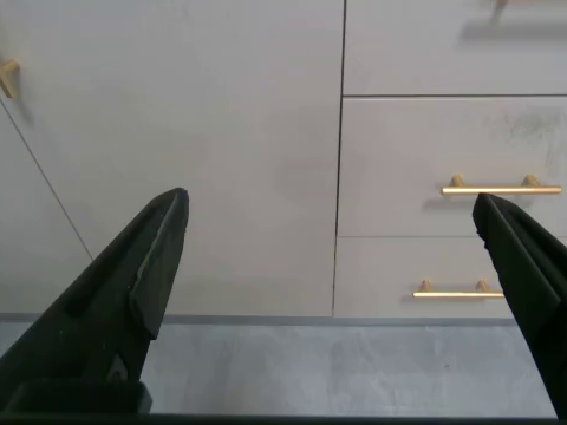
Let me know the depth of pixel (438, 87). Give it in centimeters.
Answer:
It's 44.3 centimeters away.
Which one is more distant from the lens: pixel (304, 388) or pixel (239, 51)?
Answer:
Pixel (304, 388) is more distant.
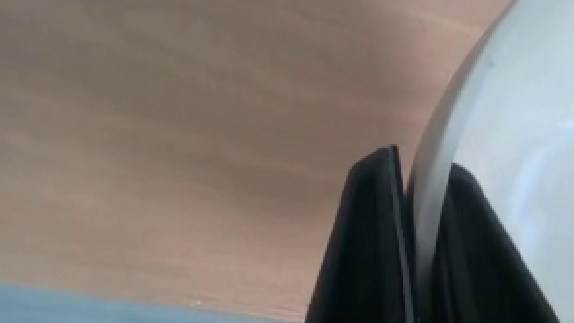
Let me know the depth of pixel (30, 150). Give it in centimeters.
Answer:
It's 24.9 centimeters away.
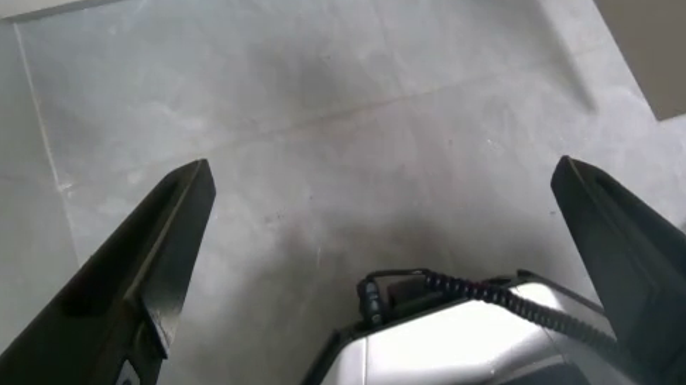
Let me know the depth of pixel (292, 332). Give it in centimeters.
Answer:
It's 72.0 centimeters away.
